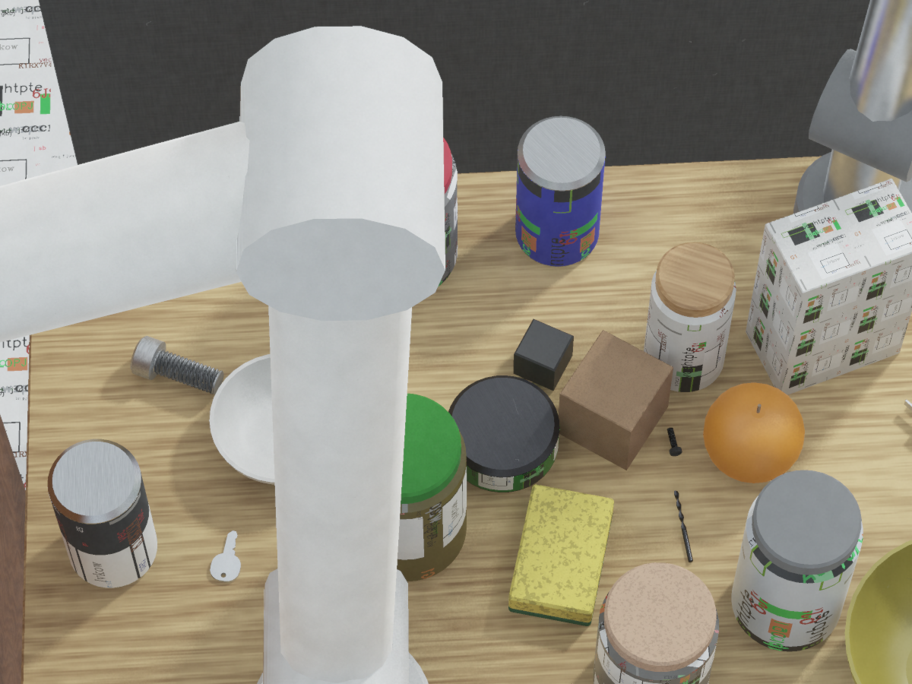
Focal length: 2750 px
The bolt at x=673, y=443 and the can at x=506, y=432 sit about 0.13 metres from each other.
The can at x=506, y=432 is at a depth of 2.04 metres.
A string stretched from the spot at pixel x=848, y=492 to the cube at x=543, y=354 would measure 0.29 metres.
